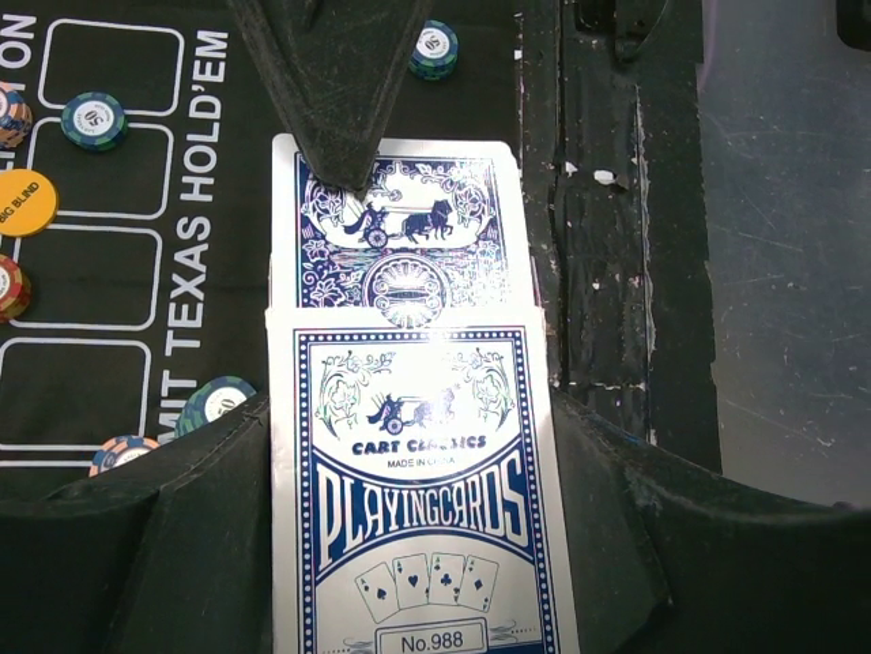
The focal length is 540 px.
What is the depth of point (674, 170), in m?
0.433
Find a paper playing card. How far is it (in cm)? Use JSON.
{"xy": [410, 232], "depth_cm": 13.0}
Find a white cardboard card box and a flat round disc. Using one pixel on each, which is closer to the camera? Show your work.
White cardboard card box: at (417, 519), depth ≈ 11.2 cm
Flat round disc: at (25, 200), depth ≈ 35.7 cm
Depths: 11.2 < 35.7
Closer to the camera: white cardboard card box
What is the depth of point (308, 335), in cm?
11.9
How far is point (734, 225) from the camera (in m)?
0.432
